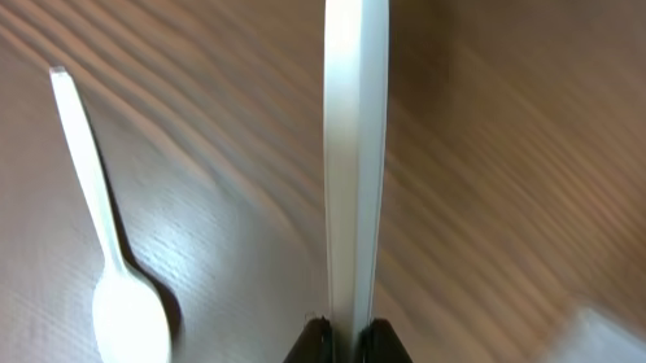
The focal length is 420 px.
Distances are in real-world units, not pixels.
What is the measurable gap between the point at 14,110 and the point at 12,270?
8.7 cm

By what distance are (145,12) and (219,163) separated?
0.273 ft

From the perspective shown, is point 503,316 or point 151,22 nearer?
point 151,22

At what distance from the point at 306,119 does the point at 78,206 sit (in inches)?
5.16

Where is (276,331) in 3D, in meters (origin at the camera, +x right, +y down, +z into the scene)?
(-0.027, 0.090, 0.252)

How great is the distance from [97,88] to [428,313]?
22.5cm

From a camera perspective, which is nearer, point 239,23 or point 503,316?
point 239,23

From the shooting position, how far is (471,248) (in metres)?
0.251

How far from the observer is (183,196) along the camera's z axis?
23.3 centimetres

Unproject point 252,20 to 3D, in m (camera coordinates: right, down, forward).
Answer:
(-0.036, -0.083, 0.219)

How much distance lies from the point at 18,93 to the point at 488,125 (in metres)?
0.249

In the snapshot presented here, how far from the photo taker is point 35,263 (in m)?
0.235

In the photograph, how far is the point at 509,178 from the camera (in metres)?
0.245

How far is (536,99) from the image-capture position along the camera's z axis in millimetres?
237

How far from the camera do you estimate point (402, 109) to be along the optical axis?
0.233 metres

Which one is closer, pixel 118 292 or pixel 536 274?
pixel 118 292

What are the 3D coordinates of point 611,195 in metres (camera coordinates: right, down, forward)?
(0.179, 0.008, 0.251)

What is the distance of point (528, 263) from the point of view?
0.256 metres

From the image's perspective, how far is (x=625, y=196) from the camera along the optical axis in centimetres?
25.2

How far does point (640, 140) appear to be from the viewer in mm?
246

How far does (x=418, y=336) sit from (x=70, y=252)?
20.8cm
